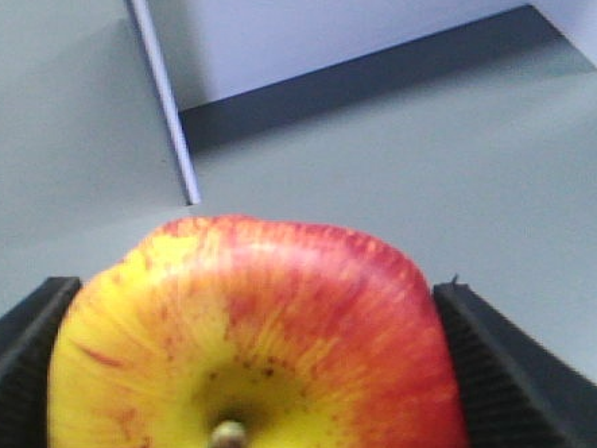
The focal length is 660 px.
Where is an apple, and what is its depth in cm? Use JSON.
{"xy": [252, 362], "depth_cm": 8.9}
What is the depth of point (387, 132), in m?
1.652
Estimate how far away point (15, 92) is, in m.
1.862
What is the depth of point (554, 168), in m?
1.537
